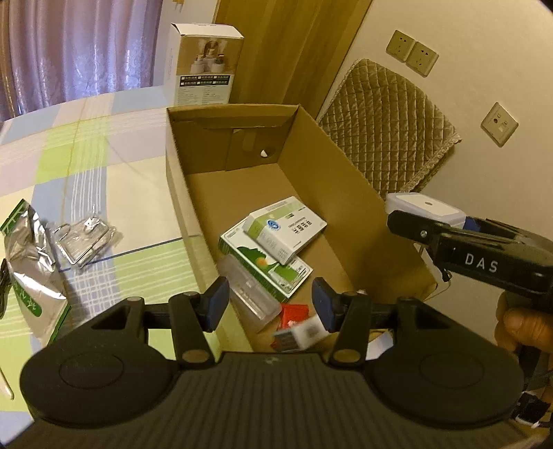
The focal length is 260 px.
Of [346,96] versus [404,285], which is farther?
[346,96]

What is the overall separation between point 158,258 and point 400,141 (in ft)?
2.183

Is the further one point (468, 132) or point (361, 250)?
point (468, 132)

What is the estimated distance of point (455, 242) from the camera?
0.371 ft

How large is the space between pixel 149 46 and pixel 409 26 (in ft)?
4.056

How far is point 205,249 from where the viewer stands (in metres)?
0.194

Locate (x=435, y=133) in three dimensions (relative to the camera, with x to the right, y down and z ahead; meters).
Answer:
(0.422, -0.227, 0.545)

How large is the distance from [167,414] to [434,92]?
81.3cm

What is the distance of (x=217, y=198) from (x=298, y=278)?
0.176m

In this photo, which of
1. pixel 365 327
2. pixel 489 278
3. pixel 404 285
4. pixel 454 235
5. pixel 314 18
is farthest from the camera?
pixel 314 18

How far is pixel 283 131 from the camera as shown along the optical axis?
414mm

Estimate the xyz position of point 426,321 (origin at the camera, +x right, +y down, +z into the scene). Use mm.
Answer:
(56, 37, 77)

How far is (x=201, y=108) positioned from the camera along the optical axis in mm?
312

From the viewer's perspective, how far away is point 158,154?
16.26 inches

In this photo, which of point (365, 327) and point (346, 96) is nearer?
point (365, 327)

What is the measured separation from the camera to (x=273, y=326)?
294 millimetres

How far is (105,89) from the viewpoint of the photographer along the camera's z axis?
3.591 ft

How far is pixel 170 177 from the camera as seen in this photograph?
316mm

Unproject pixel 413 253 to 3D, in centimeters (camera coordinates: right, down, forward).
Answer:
(15.9, 3.7, 26.0)

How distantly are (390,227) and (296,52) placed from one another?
711 mm

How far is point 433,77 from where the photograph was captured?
542 millimetres

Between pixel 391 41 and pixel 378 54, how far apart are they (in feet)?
0.225

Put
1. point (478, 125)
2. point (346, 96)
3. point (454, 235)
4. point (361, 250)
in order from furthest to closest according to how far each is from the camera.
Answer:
point (346, 96) > point (478, 125) > point (361, 250) > point (454, 235)
